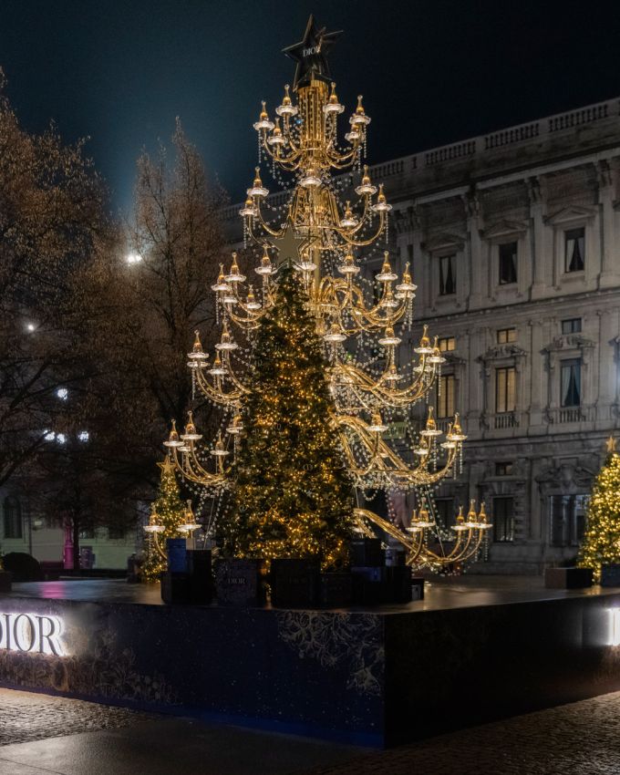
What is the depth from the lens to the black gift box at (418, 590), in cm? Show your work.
Edges: (418, 577), (417, 601)
True size across the line of sight ≈ 28.0 cm
Size in the image = √((418 − 417)² + (601 − 577)²) = 24 px
Focal length ≈ 1130 px
Depth = focal length × true size / size in the image = 1130 × 28.0 / 24 = 1318.3 cm
